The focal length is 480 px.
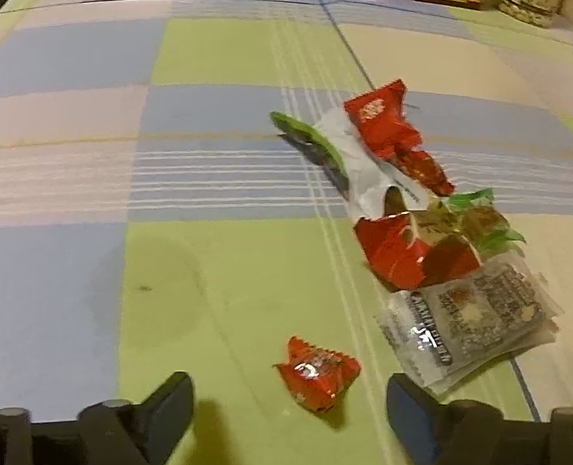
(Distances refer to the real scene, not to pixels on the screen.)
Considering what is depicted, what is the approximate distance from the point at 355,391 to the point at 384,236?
7.1cm

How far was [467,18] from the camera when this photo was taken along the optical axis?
1.791ft

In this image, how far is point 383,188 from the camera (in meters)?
0.238

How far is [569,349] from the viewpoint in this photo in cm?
20.6

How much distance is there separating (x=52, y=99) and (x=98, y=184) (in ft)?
0.388

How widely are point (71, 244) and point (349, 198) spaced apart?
0.485 feet

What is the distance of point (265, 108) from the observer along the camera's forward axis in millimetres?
330

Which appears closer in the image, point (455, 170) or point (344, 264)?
point (344, 264)

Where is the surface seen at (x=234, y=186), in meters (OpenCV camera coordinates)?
(-0.029, -0.026, 0.265)

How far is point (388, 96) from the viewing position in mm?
300

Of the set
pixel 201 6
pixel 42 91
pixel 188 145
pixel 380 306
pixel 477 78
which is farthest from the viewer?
pixel 201 6

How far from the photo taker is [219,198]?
257 mm

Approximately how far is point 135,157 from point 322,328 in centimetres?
15.5

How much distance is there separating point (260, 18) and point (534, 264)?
36.1 centimetres

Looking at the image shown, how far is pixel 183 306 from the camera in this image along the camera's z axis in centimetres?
20.5

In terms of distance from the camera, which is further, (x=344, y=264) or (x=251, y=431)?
(x=344, y=264)

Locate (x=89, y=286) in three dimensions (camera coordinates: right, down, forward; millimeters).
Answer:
(-91, 24, 205)

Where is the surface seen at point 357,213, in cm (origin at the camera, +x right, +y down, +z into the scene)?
(3.7, -1.0, 24.8)

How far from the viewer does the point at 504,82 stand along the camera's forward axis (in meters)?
0.422

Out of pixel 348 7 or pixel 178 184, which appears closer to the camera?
pixel 178 184

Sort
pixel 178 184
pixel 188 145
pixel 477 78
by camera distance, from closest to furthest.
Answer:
pixel 178 184
pixel 188 145
pixel 477 78

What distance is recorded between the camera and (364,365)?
19.4cm

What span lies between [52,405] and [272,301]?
0.106 metres
